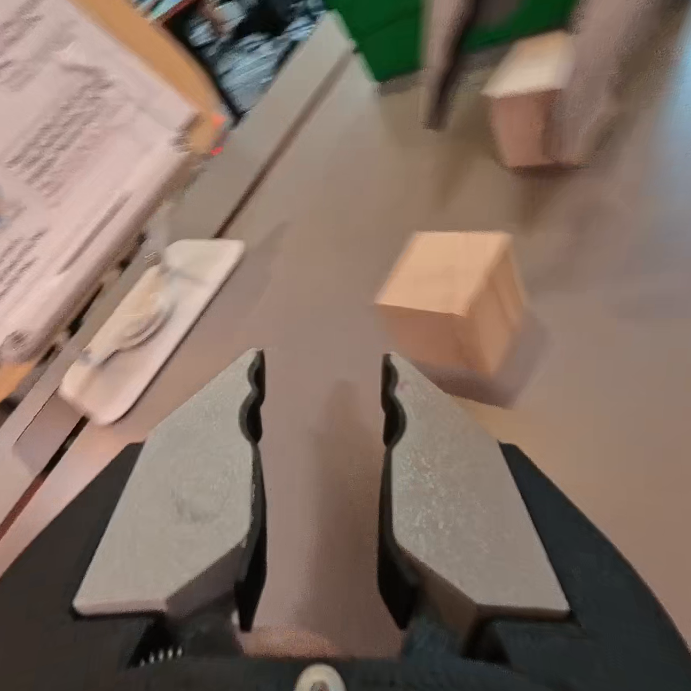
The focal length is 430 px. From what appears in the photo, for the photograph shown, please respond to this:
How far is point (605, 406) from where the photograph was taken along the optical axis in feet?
0.638

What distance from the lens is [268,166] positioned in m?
0.546

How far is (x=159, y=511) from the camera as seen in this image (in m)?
0.073

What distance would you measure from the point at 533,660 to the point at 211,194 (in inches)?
24.34

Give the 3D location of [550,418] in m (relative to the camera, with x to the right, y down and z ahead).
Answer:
(0.095, 0.036, 0.202)

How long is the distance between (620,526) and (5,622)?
19.2 cm

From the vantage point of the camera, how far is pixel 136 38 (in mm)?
355

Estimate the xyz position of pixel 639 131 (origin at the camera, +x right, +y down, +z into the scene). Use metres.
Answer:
(0.176, -0.125, 0.285)

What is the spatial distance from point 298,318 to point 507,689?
0.302 m

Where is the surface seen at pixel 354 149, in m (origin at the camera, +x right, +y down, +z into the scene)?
(0.007, -0.191, 0.457)

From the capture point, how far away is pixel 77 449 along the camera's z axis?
0.379m

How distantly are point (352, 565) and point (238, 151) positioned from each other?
1.924 ft

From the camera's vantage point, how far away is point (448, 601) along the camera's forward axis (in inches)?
2.43

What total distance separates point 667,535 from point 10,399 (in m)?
2.516

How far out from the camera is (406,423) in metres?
0.099

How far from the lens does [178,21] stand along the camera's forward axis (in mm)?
2641

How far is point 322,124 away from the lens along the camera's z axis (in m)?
0.534

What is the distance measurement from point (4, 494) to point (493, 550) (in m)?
0.502
